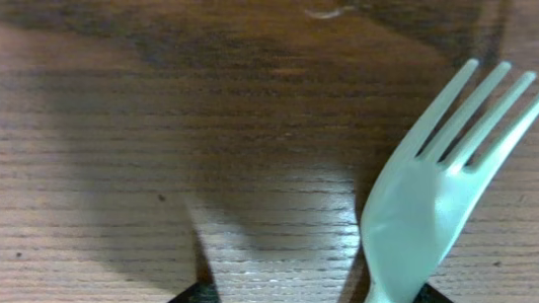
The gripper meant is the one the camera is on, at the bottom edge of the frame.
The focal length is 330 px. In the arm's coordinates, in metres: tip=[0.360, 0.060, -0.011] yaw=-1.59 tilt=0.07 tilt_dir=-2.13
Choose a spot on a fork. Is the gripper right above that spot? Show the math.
Fork: pixel (437, 193)
Going straight down, the gripper lands at: (303, 293)
Error right in the picture ≈ 0.031 m
Error up in the picture ≈ 0.037 m
Picture right, in the arm's axes = (cos(yaw), sin(yaw)) = (cos(-1.59), sin(-1.59)) = (-0.019, -1.000)
Picture up, in the arm's axes = (-sin(yaw), cos(yaw)) = (1.000, -0.019)
Move = error right × picture right + error up × picture up = 0.031 × (-0.019, -1.000) + 0.037 × (1.000, -0.019) = (0.036, -0.032) m
New position = tip + move = (0.360, 0.060) + (0.036, -0.032) = (0.396, 0.028) m
Distance to move = √(0.036² + (-0.032)²) = 0.048 m
Lined up (within 0.02 m)? 0.048 ≥ 0.02, so no
